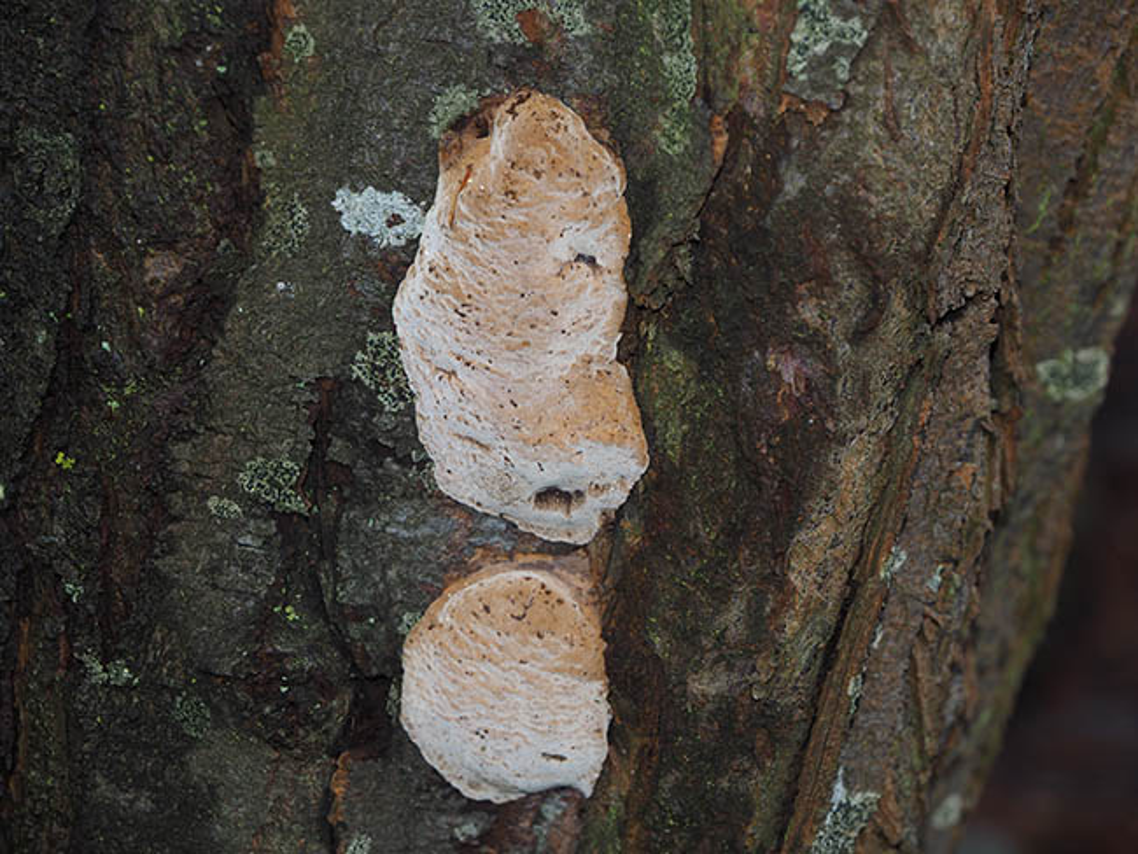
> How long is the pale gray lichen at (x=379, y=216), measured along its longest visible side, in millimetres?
Maybe 22 millimetres.
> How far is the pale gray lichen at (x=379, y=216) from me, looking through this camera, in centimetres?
It's roughly 35.8 centimetres from the lens.
